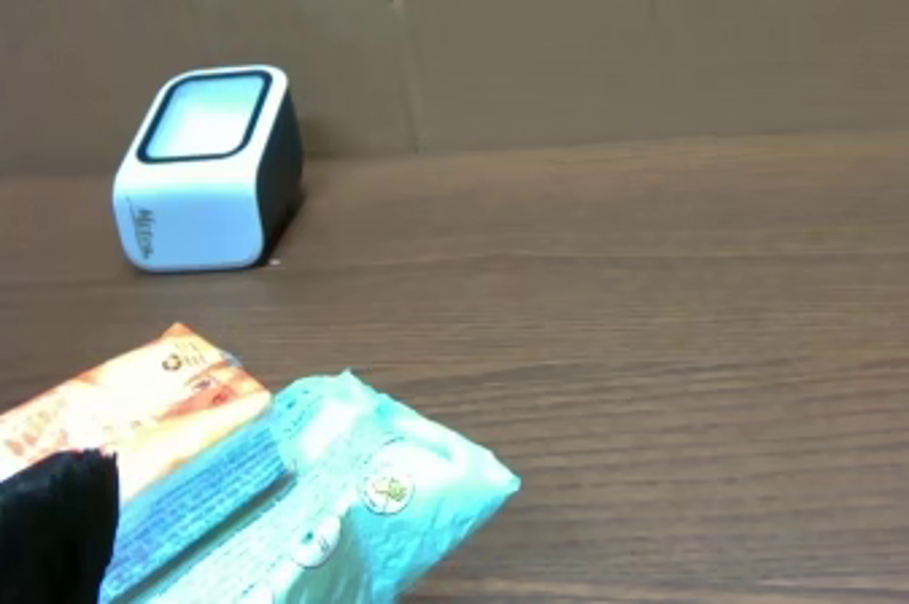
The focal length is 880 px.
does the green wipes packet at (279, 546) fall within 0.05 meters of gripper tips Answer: No
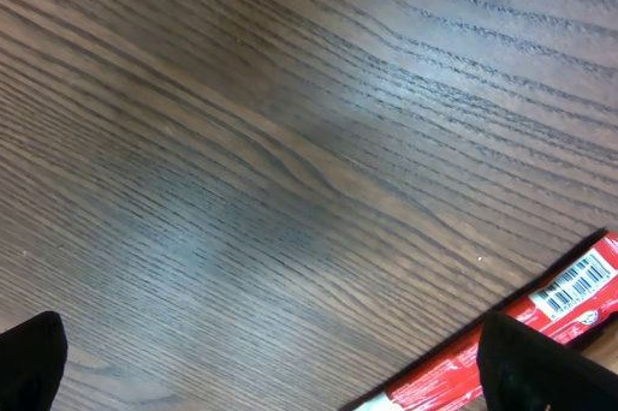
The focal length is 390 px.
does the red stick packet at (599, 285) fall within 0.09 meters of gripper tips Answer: No
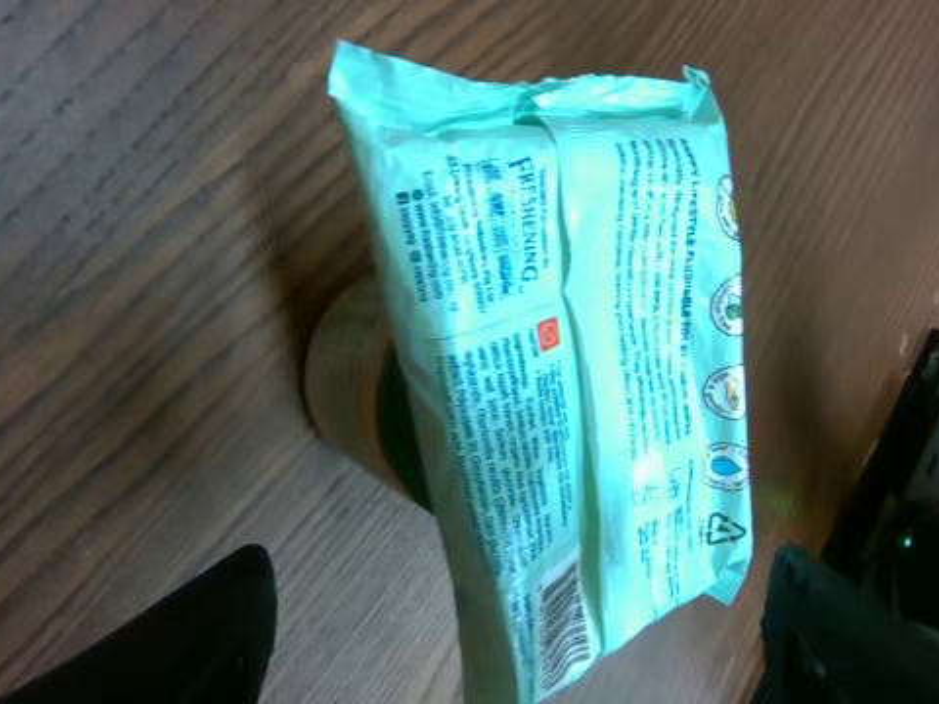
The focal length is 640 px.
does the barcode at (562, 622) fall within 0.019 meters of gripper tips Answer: No
